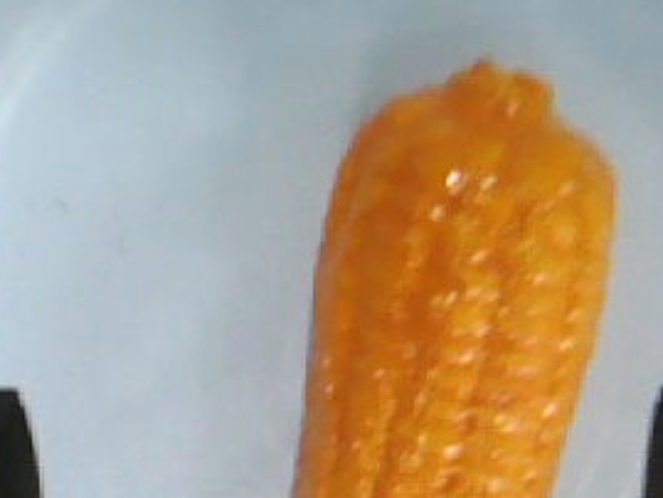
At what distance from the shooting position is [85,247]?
21.8 cm

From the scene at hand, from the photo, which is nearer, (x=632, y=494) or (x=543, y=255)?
(x=543, y=255)

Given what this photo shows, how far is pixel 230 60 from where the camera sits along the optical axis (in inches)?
8.16

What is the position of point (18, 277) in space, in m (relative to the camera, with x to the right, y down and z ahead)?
(-0.057, 0.005, 0.221)

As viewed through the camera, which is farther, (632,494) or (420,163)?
(632,494)

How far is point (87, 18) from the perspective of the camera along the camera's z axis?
209 millimetres

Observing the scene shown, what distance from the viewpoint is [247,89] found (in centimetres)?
20.8

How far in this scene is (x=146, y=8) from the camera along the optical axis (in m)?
0.207

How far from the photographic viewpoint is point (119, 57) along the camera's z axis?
21.0cm

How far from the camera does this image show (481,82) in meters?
0.176

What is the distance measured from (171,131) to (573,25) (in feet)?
0.233

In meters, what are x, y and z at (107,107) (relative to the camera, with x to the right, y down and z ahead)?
(-0.040, -0.025, 0.212)

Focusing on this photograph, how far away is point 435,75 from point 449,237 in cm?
4.8

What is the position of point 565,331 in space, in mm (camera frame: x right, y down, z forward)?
(32, 11, 170)

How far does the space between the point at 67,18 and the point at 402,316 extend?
8.6 centimetres

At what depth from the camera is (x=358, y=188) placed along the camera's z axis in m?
0.173

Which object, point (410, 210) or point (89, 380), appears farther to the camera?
point (89, 380)

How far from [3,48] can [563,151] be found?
10.0cm

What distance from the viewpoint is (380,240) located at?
167 millimetres

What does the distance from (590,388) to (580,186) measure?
5.5cm

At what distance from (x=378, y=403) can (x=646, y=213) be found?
6.3 cm
